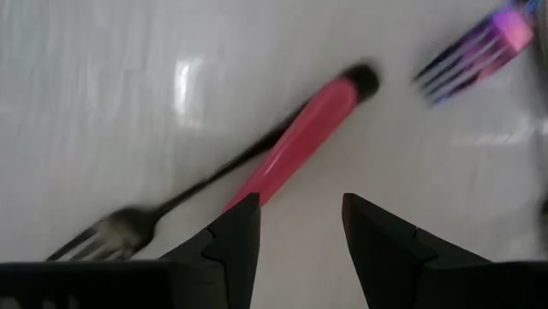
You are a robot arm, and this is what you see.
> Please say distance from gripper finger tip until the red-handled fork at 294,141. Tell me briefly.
7 cm in a straight line.
